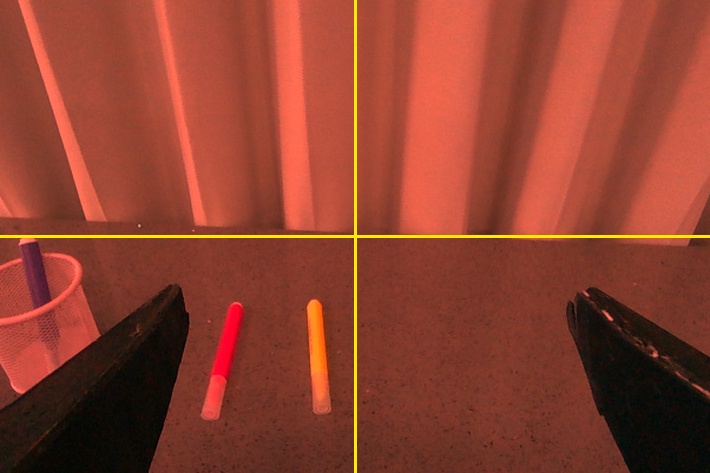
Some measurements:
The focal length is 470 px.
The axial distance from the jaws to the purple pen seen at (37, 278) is 9.4 inches.
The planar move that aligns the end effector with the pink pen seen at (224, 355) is 4.4 inches left and 11.3 inches down.
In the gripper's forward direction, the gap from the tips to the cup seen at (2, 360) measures 7.7 inches.
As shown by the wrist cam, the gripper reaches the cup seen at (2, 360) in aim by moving down.
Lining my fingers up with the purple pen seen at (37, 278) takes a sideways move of 10.5 inches left.
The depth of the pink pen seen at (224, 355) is 17.7 inches.
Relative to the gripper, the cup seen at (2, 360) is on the left.
